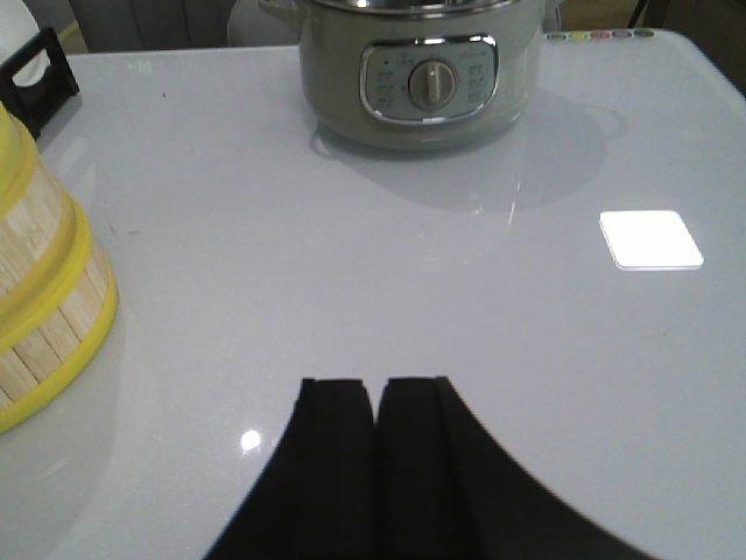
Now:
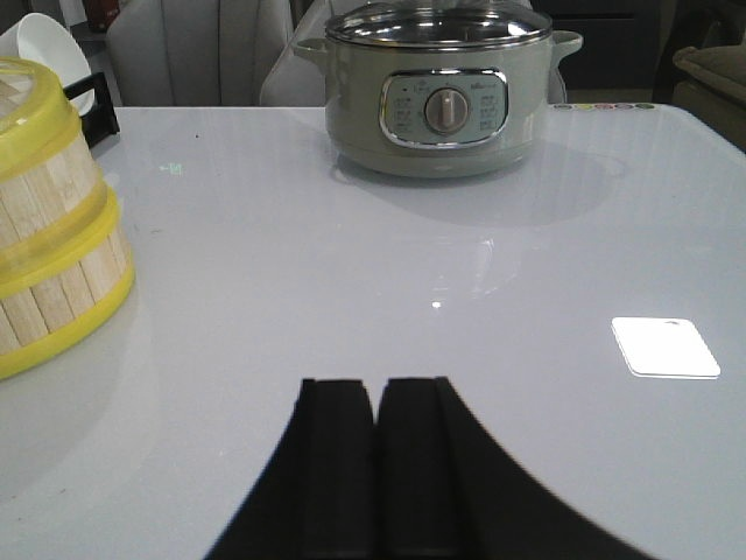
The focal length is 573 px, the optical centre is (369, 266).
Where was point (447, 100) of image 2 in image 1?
[432, 74]
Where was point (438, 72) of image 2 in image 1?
[422, 43]
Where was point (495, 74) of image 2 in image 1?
[484, 40]
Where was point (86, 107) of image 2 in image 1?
[39, 72]
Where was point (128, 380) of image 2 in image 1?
[125, 429]
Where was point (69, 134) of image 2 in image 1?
[26, 173]
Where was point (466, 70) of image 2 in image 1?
[452, 38]
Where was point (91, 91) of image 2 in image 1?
[42, 52]
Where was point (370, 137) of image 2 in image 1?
[351, 109]
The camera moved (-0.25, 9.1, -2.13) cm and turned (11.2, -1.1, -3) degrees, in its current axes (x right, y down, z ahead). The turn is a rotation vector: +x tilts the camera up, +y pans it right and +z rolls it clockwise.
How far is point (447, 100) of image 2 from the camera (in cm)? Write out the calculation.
In image 1: (432, 74)
Lens distortion: small
Corrected for the turn = (432, 74) rotated by (-11.2, 1.1, 3) degrees = (447, 196)
Parallax in y = 196 - 100 = 96 px
Pixels from centre = 196 - 266 = -70 px
Depth = (focal length * move down - pixels from centre * move ahead) / parallax = (573 * 9.1 - (-70) * (-2.13)) / 96 = (5214.3 - 149.1) / 96 = 5065.2 / 96 = 52.8 cm
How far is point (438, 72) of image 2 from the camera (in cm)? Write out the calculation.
In image 1: (422, 43)
Lens distortion: small
Corrected for the turn = (422, 43) rotated by (-11.2, 1.1, 3) degrees = (438, 167)
Parallax in y = 167 - 72 = 95 px
Pixels from centre = 167 - 266 = -99 px
Depth = (focal length * move down - pixels from centre * move ahead) / parallax = (573 * 9.1 - (-99) * (-2.13)) / 95 = (5214.3 - 210.87) / 95 = 5003.43 / 95 = 52.7 cm
